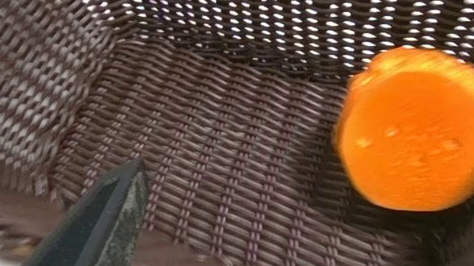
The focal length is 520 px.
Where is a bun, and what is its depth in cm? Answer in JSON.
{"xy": [418, 128], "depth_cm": 24.7}
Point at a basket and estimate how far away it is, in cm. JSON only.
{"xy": [221, 17], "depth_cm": 31.7}
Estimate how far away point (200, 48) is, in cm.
34.2
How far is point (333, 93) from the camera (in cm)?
32.8
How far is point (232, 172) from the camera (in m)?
0.31
